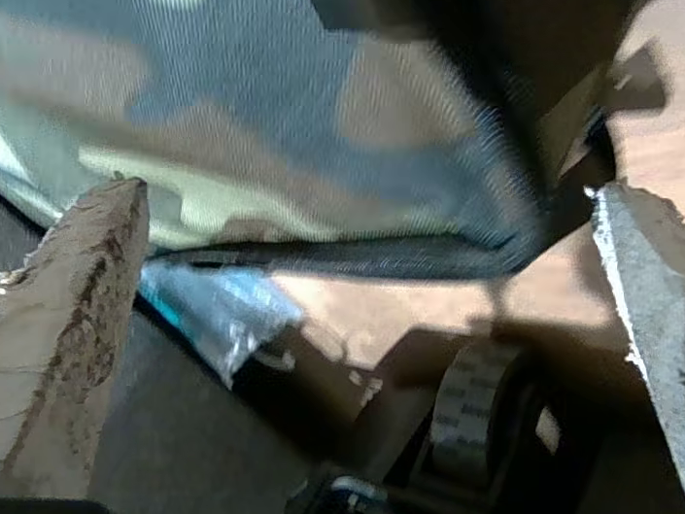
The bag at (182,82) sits 0.190 metres from the camera.
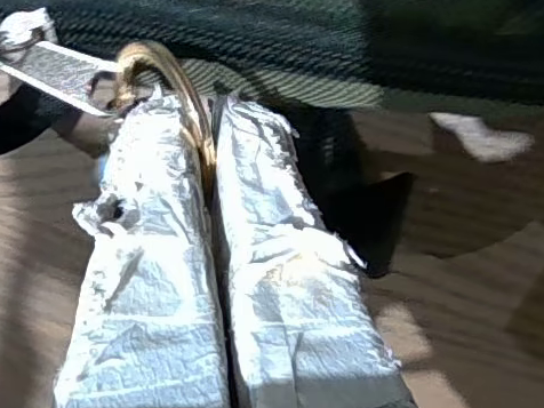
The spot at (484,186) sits 0.300 metres from the camera.
